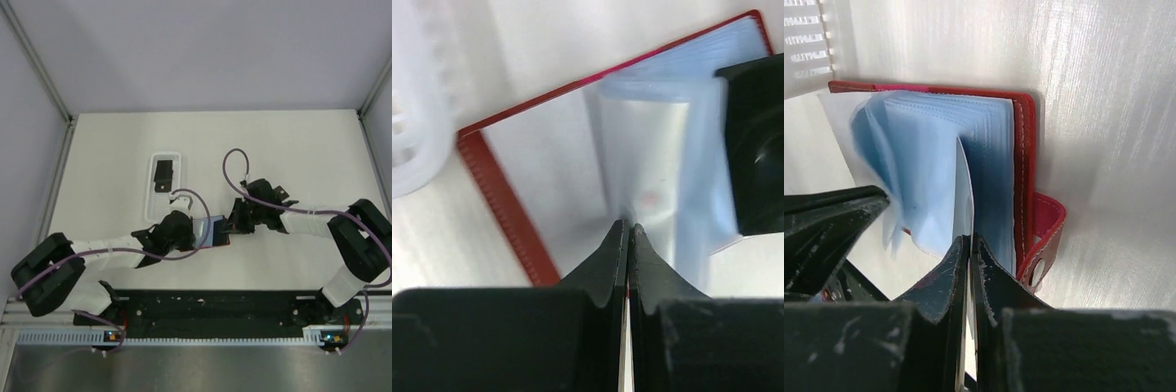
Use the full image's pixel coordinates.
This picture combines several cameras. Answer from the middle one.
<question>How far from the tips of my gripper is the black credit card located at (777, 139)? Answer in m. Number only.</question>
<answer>0.084</answer>
